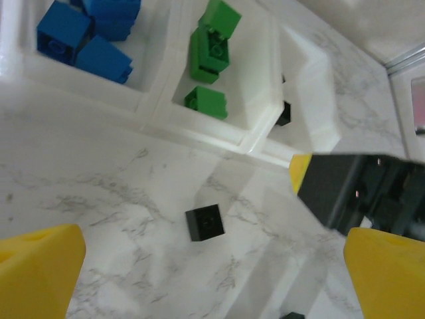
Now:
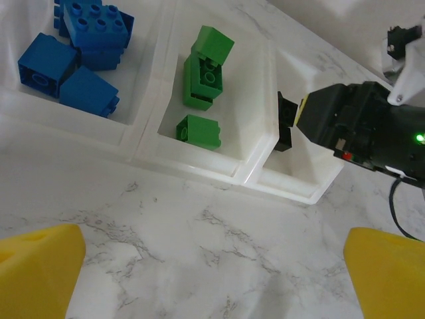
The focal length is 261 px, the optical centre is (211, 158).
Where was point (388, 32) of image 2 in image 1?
moved
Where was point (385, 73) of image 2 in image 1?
moved
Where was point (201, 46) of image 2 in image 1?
[210, 18]
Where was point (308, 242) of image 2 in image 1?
[304, 211]
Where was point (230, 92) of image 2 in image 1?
[234, 66]
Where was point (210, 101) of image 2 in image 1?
[216, 74]
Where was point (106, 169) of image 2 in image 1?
[120, 136]
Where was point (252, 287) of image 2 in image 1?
[254, 248]
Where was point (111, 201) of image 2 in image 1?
[125, 165]
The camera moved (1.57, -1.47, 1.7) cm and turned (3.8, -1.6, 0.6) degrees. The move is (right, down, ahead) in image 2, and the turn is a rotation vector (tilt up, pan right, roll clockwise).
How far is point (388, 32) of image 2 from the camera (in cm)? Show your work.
Match in image 1: it moved, so can't triangulate
Estimated depth ~ 23.5 cm
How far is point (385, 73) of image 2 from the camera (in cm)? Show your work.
Match in image 1: it moved, so can't triangulate
Estimated depth ~ 22.9 cm
